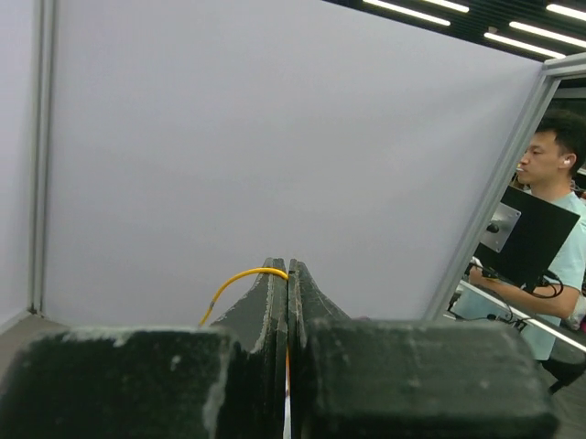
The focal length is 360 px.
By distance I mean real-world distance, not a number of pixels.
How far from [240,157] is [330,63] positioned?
0.28 metres

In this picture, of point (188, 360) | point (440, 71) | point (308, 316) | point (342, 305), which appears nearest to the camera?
point (188, 360)

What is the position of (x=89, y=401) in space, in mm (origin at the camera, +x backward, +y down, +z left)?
(-30, 15, 17)

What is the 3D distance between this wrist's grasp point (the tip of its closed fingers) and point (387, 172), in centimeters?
66.3

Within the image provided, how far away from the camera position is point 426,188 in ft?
2.52

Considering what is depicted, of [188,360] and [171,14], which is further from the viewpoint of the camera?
[171,14]

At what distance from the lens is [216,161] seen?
0.81 metres

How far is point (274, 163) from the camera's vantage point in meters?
0.80

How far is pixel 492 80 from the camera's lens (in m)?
0.69

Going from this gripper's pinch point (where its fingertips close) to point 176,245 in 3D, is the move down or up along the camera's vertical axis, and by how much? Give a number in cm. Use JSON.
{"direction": "down", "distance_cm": 4.2}

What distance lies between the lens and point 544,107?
70.4 cm

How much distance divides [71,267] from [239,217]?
1.634ft

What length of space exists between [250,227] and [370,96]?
39.1 centimetres

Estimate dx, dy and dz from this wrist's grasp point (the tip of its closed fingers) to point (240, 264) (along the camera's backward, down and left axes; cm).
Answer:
(-73.3, 8.8, 12.8)

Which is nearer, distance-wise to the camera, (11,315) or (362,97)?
(362,97)

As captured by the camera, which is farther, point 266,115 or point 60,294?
point 60,294

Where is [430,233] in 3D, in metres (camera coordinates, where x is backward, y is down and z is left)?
(-0.794, 0.027, -0.303)

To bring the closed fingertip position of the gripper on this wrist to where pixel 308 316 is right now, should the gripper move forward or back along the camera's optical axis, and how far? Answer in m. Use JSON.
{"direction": "back", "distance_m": 0.065}

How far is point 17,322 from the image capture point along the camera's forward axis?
93.8 cm

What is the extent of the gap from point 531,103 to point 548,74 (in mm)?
57

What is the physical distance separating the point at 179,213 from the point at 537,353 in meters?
1.44

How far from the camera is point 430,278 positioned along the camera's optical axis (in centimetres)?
82.4

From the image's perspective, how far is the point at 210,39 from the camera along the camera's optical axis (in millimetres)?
740

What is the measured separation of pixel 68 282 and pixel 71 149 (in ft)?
1.20

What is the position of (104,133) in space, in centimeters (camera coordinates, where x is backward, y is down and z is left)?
(-83.1, -20.6, 44.1)

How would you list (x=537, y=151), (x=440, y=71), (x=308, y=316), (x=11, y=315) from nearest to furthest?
1. (x=308, y=316)
2. (x=440, y=71)
3. (x=11, y=315)
4. (x=537, y=151)

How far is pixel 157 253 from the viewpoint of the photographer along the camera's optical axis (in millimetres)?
905
